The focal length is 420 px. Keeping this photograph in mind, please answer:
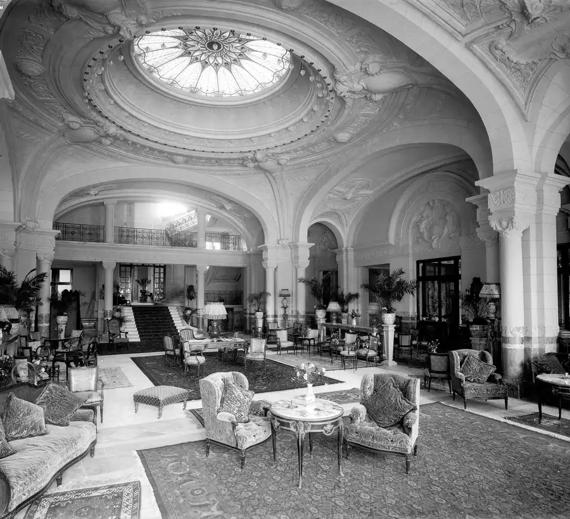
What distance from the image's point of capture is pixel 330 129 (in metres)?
11.0

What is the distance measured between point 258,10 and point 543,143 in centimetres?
541

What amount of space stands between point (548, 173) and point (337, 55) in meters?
4.31

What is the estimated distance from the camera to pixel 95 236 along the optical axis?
18.7 meters

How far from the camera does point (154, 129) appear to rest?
1126 centimetres

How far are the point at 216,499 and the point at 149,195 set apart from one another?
1468 centimetres

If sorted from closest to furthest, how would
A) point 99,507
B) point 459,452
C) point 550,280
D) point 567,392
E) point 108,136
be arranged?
1. point 99,507
2. point 459,452
3. point 567,392
4. point 550,280
5. point 108,136

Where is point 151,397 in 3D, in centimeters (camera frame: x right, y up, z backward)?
(-193, -199, -611)

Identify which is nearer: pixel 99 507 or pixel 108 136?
pixel 99 507

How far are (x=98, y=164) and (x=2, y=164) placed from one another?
8.25 ft

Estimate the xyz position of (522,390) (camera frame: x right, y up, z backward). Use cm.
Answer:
(408, -225, -729)

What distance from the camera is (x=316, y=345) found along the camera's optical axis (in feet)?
46.6

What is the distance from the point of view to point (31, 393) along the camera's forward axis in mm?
5035

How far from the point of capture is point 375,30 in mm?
7137

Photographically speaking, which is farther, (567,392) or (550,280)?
(550,280)

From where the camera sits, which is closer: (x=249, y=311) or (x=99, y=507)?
(x=99, y=507)

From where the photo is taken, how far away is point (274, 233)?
1537 cm

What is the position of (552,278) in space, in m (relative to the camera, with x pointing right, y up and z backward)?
(4.76, -0.34, -7.55)

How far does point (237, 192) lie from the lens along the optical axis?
1448 centimetres

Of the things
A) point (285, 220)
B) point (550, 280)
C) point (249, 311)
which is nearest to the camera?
point (550, 280)

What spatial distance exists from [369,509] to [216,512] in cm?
127

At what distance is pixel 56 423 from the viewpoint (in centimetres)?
449

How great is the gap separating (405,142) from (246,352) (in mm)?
6636
